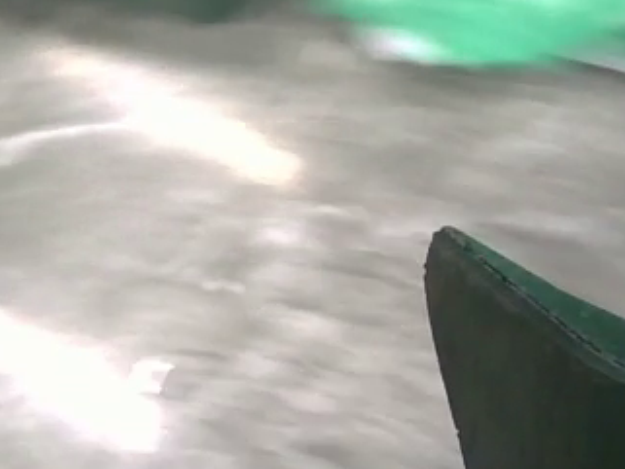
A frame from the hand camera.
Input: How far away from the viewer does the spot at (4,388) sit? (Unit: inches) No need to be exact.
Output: 14in
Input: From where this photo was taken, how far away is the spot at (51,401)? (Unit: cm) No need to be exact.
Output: 35cm
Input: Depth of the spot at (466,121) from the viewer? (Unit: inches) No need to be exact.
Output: 14in
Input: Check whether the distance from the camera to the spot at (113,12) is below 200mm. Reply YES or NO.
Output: NO
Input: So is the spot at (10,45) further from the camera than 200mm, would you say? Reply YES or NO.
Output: YES
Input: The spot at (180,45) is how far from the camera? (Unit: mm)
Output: 357mm
